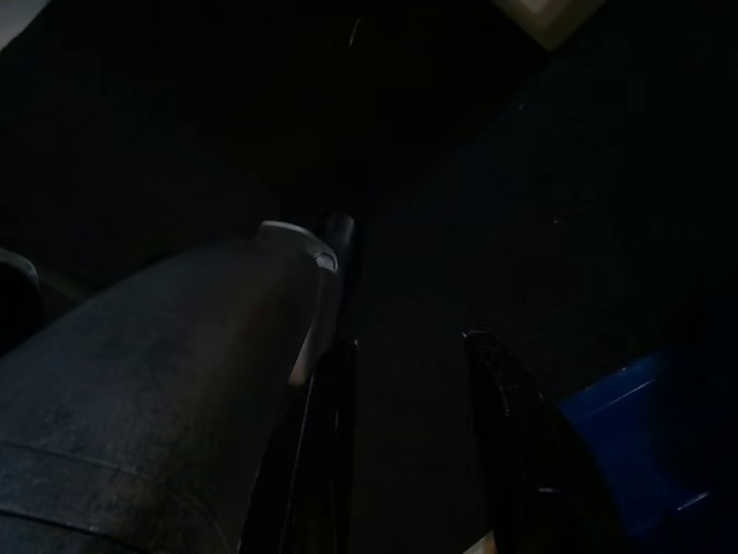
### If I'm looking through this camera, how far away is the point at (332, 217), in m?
0.653 m, roughly.

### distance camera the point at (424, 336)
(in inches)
The depth is 25.1 in.

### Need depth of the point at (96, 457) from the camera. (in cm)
Its depth is about 9.6 cm.

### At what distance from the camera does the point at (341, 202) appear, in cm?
About 64.4 cm.

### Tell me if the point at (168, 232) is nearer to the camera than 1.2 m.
Yes.

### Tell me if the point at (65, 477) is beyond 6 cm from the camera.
Yes.

